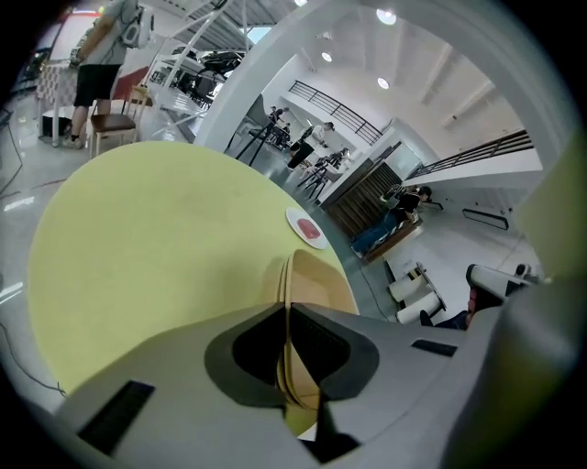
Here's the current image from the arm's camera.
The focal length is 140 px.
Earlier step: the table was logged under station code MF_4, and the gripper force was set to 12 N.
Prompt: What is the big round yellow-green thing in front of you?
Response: It is a round tabletop.

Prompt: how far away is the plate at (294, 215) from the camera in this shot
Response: 37.4 cm from the camera.

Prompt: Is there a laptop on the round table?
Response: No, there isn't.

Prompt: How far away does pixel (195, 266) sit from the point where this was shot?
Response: Somewhere near 13.7 cm.

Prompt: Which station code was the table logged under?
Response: The table was logged under station code MF_4.

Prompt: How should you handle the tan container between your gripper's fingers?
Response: Hold it by its rim with a gentle, steady grip so that it doesn't bend or slip.

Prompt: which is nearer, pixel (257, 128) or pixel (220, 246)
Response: Going with pixel (220, 246).

